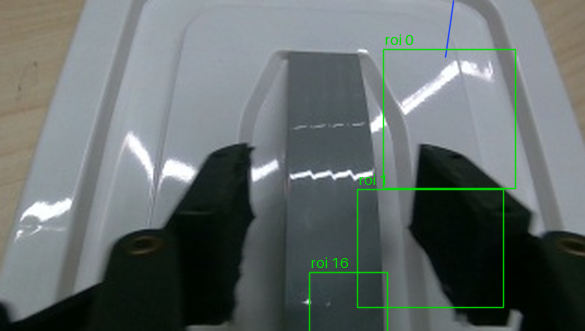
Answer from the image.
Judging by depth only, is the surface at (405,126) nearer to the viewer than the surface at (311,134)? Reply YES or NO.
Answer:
NO
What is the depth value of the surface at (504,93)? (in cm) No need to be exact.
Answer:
14 centimetres
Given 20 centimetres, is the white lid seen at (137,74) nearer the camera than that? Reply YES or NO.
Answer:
YES
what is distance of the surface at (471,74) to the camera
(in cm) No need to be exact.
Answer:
15 centimetres
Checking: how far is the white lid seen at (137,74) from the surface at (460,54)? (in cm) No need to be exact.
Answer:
12 centimetres
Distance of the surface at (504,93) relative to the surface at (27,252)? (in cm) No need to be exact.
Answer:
16 centimetres
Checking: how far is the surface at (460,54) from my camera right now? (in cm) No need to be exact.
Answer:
15 centimetres
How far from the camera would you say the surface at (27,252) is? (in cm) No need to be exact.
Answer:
11 centimetres
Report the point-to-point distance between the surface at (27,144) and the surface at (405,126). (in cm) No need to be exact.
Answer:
13 centimetres
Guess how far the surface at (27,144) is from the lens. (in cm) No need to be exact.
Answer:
13 centimetres
